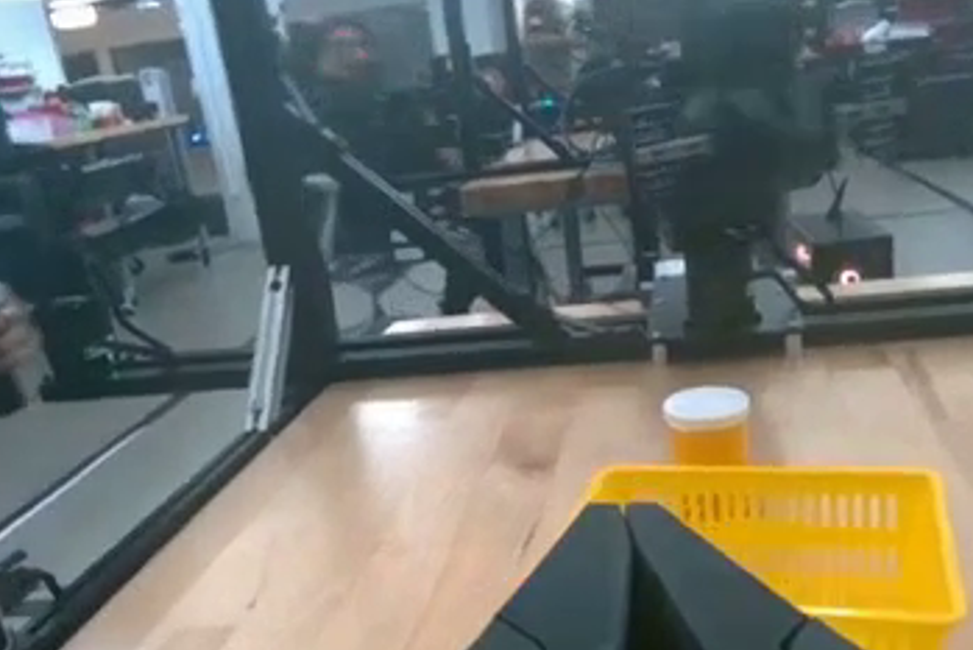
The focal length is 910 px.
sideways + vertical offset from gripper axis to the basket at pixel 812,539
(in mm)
Right 109 mm / down 144 mm.

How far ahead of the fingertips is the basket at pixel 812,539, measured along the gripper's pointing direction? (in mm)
About 263 mm.

